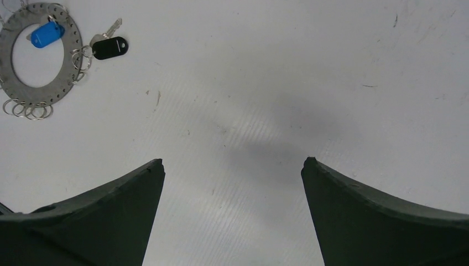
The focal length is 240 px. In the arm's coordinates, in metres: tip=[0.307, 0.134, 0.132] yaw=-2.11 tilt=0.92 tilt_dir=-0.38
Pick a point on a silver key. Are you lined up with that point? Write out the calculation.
Silver key: pixel (100, 37)
Going straight down, the gripper lands at: (255, 154)
Gap right in the picture ~ -0.196 m
Gap up in the picture ~ 0.146 m
Picture right, in the arm's axes = (cos(yaw), sin(yaw)) = (cos(-2.11), sin(-2.11)) = (-0.513, -0.858)
Picture up, in the arm's axes = (-sin(yaw), cos(yaw)) = (0.858, -0.513)
Move = gap right * picture right + gap up * picture up = -0.196 * (-0.513, -0.858) + 0.146 * (0.858, -0.513) = (0.226, 0.093) m
Goal = tip + move = (0.307, 0.134) + (0.226, 0.093) = (0.533, 0.227) m
Distance to move = sqrt(0.226**2 + 0.093**2) = 0.244 m
Lined up (within 0.02 m)? 0.244 >= 0.02, so no
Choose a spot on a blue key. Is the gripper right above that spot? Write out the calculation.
Blue key: pixel (49, 32)
Going straight down, the gripper lands at: (255, 154)
Gap right in the picture ~ -0.267 m
Gap up in the picture ~ 0.156 m
Picture right, in the arm's axes = (cos(yaw), sin(yaw)) = (cos(-2.11), sin(-2.11)) = (-0.513, -0.858)
Picture up, in the arm's axes = (-sin(yaw), cos(yaw)) = (0.858, -0.513)
Move = gap right * picture right + gap up * picture up = -0.267 * (-0.513, -0.858) + 0.156 * (0.858, -0.513) = (0.271, 0.149) m
Goal = tip + move = (0.307, 0.134) + (0.271, 0.149) = (0.578, 0.283) m
Distance to move = sqrt(0.271**2 + 0.149**2) = 0.309 m
Lined up (within 0.02 m)? 0.309 >= 0.02, so no
